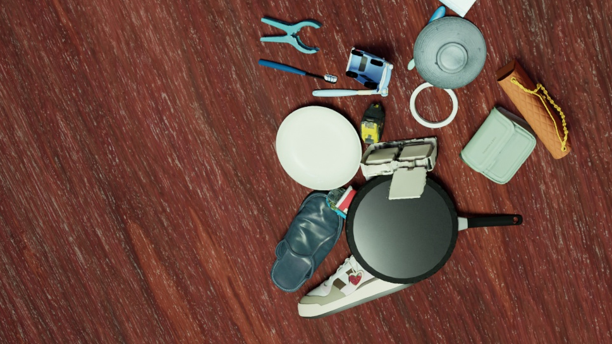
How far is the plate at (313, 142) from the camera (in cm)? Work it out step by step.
Edges: (275, 147), (362, 147)
Real size parallel to the image plane ~ 18.0 cm
Size in the image = 362 - 275 = 87 px
Focal length ~ 580 px
Depth = focal length * real size / size in the image = 580 * 18.0 / 87 = 120.0 cm
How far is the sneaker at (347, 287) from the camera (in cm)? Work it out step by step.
Edges: (302, 316), (399, 283)
Real size parallel to the image plane ~ 22.1 cm
Size in the image = sqrt((399 - 302)**2 + (316 - 283)**2) = 102 px
Depth = focal length * real size / size in the image = 580 * 22.1 / 102 = 125.7 cm
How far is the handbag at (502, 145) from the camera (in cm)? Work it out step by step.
Edges: (521, 118), (480, 173)
Real size parallel to the image plane ~ 13.0 cm
Size in the image = sqrt((521 - 480)**2 + (173 - 118)**2) = 69 px
Depth = focal length * real size / size in the image = 580 * 13.0 / 69 = 109.3 cm
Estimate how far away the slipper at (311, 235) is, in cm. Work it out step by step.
Edges: (327, 191), (273, 283)
Real size parallel to the image plane ~ 23.1 cm
Size in the image = sqrt((327 - 273)**2 + (283 - 191)**2) = 107 px
Depth = focal length * real size / size in the image = 580 * 23.1 / 107 = 125.2 cm
